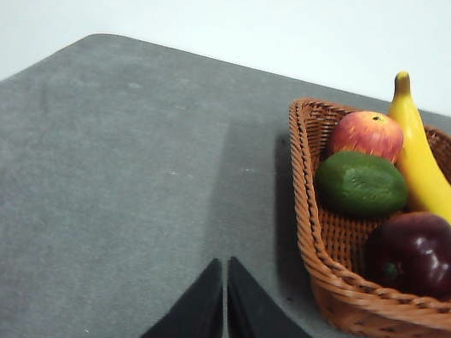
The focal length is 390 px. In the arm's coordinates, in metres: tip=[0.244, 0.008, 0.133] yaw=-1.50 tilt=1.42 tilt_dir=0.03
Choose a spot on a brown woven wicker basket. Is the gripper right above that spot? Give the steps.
Brown woven wicker basket: pixel (372, 312)
Where the gripper would land: below the image
Gap right in the image ≈ 0.094 m
Gap up in the image ≈ 0.053 m
Image right, in the arm's axes = (cos(yaw), sin(yaw)) = (cos(-1.50), sin(-1.50)) = (0.071, -0.997)
Image up, in the arm's axes = (-sin(yaw), cos(yaw)) = (0.997, 0.071)
Move = gap right * image right + gap up * image up = 0.094 * (0.071, -0.997) + 0.053 * (0.997, 0.071) = (0.060, -0.090) m
Target = tip + move = (0.244, 0.008) + (0.060, -0.090) = (0.304, -0.082) m
Length of the move = sqrt(0.060^2 + (-0.090)^2) = 0.108 m
Lined up (within 0.02 m)? 0.108 >= 0.02, so no
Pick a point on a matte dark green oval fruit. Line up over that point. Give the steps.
Matte dark green oval fruit: pixel (361, 183)
Where the gripper would land: below the image
Gap right in the image ≈ 0.127 m
Gap up in the image ≈ 0.185 m
Image right, in the arm's axes = (cos(yaw), sin(yaw)) = (cos(-1.50), sin(-1.50)) = (0.071, -0.997)
Image up, in the arm's axes = (-sin(yaw), cos(yaw)) = (0.997, 0.071)
Move = gap right * image right + gap up * image up = 0.127 * (0.071, -0.997) + 0.185 * (0.997, 0.071) = (0.193, -0.113) m
Target = tip + move = (0.244, 0.008) + (0.193, -0.113) = (0.437, -0.105) m
Length of the move = sqrt(0.193^2 + (-0.113)^2) = 0.224 m
Lined up before moving (within 0.02 m)? 0.224 >= 0.02, so no
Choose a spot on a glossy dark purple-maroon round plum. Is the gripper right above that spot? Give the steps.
Glossy dark purple-maroon round plum: pixel (418, 253)
Where the gripper would land: below the image
Gap right in the image ≈ 0.137 m
Gap up in the image ≈ 0.101 m
Image right, in the arm's axes = (cos(yaw), sin(yaw)) = (cos(-1.50), sin(-1.50)) = (0.071, -0.997)
Image up, in the arm's axes = (-sin(yaw), cos(yaw)) = (0.997, 0.071)
Move = gap right * image right + gap up * image up = 0.137 * (0.071, -0.997) + 0.101 * (0.997, 0.071) = (0.110, -0.129) m
Target = tip + move = (0.244, 0.008) + (0.110, -0.129) = (0.354, -0.121) m
Length of the move = sqrt(0.110^2 + (-0.129)^2) = 0.170 m
Lined up (within 0.02 m)? 0.170 >= 0.02, so no
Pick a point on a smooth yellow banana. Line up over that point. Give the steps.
Smooth yellow banana: pixel (424, 169)
Where the gripper would land: below the image
Gap right in the image ≈ 0.207 m
Gap up in the image ≈ 0.236 m
Image right, in the arm's axes = (cos(yaw), sin(yaw)) = (cos(-1.50), sin(-1.50)) = (0.071, -0.997)
Image up, in the arm's axes = (-sin(yaw), cos(yaw)) = (0.997, 0.071)
Move = gap right * image right + gap up * image up = 0.207 * (0.071, -0.997) + 0.236 * (0.997, 0.071) = (0.250, -0.190) m
Target = tip + move = (0.244, 0.008) + (0.250, -0.190) = (0.494, -0.182) m
Length of the move = sqrt(0.250^2 + (-0.190)^2) = 0.314 m
Lined up before moving (within 0.02 m)? 0.314 >= 0.02, so no
